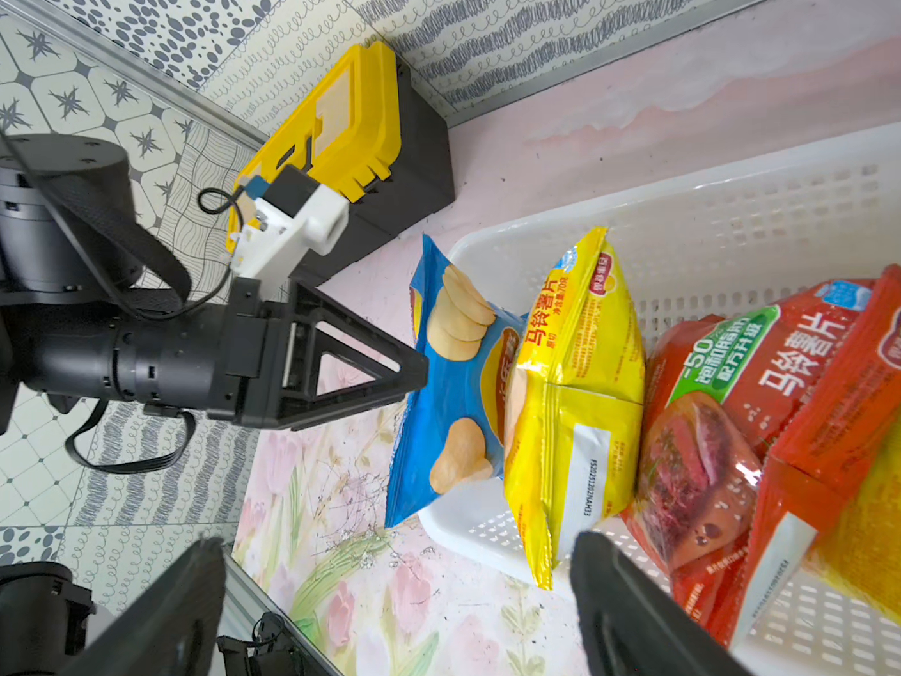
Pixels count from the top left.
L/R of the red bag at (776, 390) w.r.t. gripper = right
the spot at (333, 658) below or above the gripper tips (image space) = below
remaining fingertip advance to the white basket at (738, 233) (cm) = 23.8
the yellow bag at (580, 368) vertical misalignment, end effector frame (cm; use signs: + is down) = 4.2
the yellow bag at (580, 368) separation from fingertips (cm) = 17.3
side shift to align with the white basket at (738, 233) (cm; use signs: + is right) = 24.5
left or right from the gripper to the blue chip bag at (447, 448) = right
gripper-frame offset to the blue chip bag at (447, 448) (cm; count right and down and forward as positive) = [3.1, 9.6, 13.6]
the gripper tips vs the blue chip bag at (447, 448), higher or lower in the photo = lower
